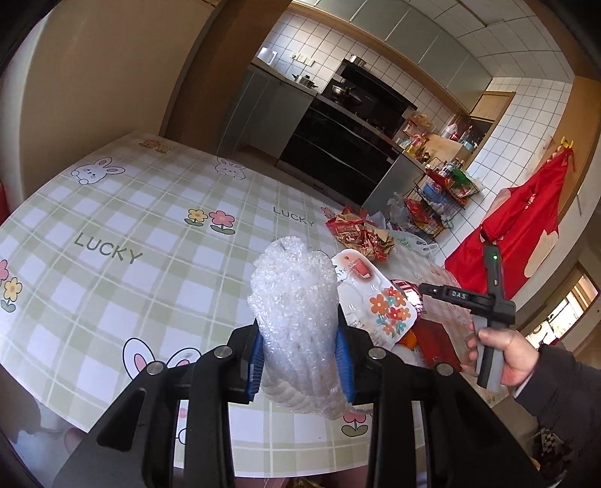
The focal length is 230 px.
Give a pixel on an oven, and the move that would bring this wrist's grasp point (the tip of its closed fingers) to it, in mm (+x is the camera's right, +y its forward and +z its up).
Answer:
(338, 146), offset (350, 1756, 942)

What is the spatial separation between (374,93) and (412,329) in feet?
7.830

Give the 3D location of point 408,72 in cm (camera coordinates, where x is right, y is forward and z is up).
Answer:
(117.1, 170.3, 188.5)

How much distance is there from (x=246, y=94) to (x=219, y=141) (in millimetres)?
333

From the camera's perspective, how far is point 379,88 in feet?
6.030

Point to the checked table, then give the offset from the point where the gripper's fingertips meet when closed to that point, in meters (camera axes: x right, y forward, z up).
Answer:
(112,233), offset (-0.225, 0.081, 0.054)

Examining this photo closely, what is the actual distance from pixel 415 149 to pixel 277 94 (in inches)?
53.25

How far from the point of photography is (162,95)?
445mm

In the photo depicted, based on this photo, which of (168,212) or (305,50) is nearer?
(168,212)

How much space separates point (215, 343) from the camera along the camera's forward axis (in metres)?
0.199

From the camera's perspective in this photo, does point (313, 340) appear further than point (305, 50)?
No

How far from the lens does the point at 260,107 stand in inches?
61.83

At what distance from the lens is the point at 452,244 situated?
55.51 inches

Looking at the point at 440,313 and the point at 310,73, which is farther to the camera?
the point at 310,73

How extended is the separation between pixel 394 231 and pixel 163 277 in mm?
1555

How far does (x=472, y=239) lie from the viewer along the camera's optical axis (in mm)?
990

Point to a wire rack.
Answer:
[440, 199]

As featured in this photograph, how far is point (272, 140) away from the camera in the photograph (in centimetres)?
191.4

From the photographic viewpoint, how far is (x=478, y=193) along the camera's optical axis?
1.288 meters

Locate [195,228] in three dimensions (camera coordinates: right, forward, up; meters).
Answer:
(-0.142, 0.295, 0.029)

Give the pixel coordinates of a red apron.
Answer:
[518, 220]
